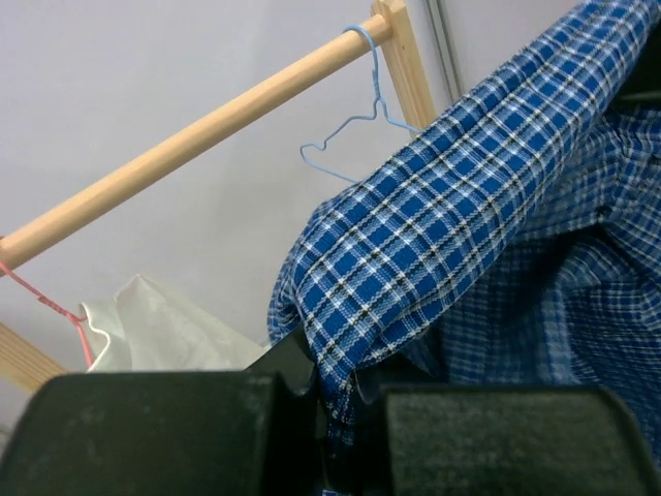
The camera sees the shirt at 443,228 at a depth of 3.4 in.
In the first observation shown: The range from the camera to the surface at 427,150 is 3.7 in.
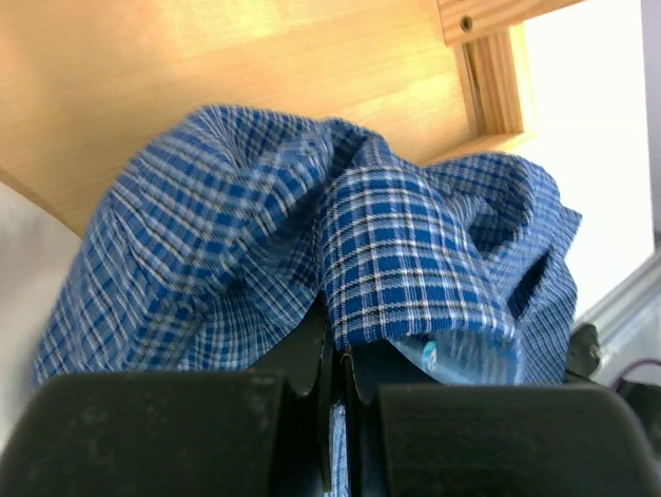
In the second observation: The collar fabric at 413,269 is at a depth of 4.1 in.
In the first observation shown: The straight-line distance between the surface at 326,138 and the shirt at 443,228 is 31.5 in.
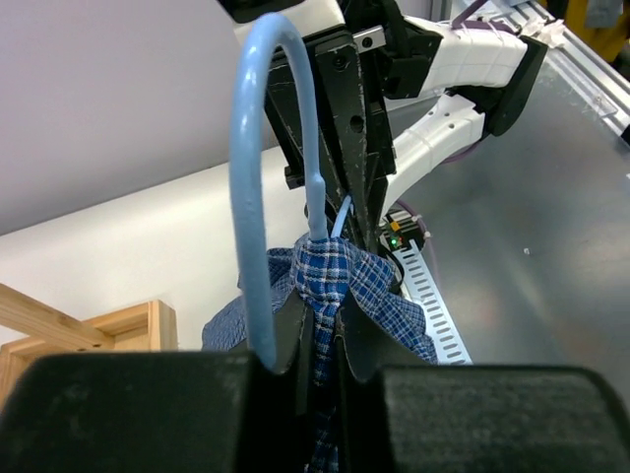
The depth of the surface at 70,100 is 23.4 in.
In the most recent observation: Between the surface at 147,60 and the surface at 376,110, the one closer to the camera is the surface at 376,110.
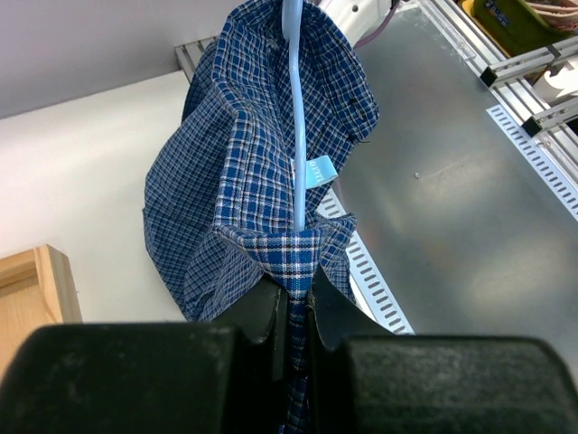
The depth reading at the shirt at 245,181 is 5.7 in.
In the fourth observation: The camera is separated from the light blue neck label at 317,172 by 6.9 in.
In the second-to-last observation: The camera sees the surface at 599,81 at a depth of 26.7 in.
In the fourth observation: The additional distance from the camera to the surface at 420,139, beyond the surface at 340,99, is 16.0 in.
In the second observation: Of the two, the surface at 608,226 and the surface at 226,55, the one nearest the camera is the surface at 226,55.
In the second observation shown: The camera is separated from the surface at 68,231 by 8.7 in.
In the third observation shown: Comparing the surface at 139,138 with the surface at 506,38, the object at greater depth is the surface at 139,138.
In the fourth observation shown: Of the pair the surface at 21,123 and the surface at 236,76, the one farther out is the surface at 21,123.
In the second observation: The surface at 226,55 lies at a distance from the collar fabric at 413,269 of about 8.3 in.
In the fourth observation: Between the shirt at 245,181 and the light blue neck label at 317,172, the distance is 1.8 in.
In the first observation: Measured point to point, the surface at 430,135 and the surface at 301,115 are 30.0 in apart.
